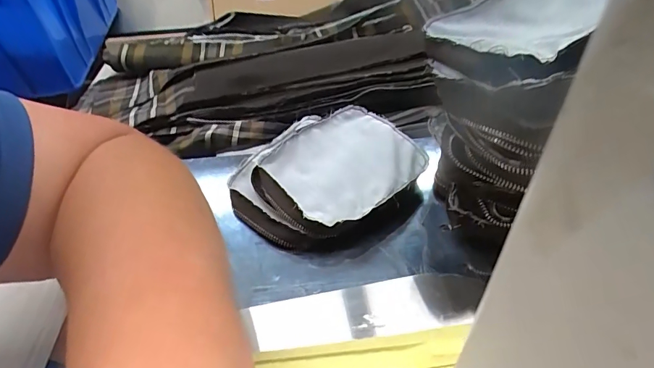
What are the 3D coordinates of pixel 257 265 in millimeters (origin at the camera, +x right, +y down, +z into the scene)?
(-54, 63, 324)

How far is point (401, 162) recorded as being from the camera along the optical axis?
371 millimetres

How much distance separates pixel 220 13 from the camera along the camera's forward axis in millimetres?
722

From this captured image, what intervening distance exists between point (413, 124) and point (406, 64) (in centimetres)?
7.1

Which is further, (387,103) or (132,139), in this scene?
(387,103)

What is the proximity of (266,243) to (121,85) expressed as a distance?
0.374 m

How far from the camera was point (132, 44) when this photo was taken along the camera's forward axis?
2.028ft

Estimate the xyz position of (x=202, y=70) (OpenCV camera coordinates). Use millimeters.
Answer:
(-153, -139, 514)

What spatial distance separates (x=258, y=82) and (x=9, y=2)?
443mm

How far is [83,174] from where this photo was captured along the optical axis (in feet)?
0.835

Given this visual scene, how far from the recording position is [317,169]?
37.1 centimetres

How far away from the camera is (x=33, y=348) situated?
0.305 metres

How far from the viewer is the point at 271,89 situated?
48.6 centimetres

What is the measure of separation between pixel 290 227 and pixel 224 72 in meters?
0.261

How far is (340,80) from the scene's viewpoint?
1.610 ft

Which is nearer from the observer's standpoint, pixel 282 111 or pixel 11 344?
pixel 11 344

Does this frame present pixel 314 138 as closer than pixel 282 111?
Yes

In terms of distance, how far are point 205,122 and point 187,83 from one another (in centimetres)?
7.5

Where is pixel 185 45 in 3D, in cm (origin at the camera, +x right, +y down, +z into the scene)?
(-19.8, -19.3, 58.4)

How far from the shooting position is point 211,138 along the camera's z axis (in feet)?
1.447

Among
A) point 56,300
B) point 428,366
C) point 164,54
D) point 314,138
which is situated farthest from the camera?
point 164,54

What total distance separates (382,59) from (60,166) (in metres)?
0.371

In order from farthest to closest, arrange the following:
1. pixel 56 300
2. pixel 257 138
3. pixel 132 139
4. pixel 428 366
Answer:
pixel 257 138 > pixel 56 300 > pixel 132 139 > pixel 428 366
